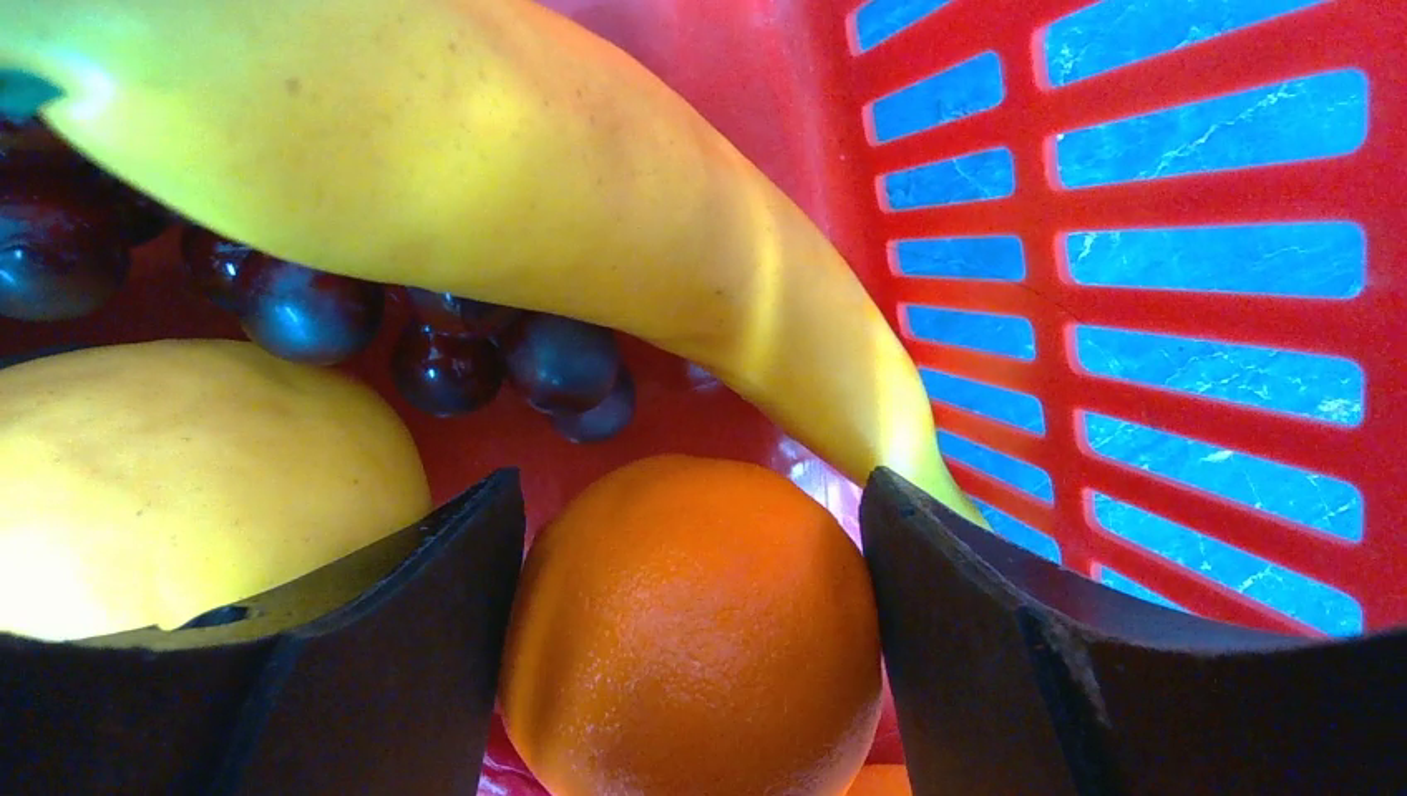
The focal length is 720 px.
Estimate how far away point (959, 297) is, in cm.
13.9
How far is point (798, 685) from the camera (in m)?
0.11
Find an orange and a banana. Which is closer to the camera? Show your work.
Orange: pixel (697, 630), depth: about 11.0 cm
Banana: pixel (498, 166), depth: about 8.3 cm
Compare the depths: 8.3 < 11.0
Answer: banana
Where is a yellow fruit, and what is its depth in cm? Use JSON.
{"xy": [183, 465], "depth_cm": 9.8}
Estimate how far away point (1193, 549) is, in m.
0.10
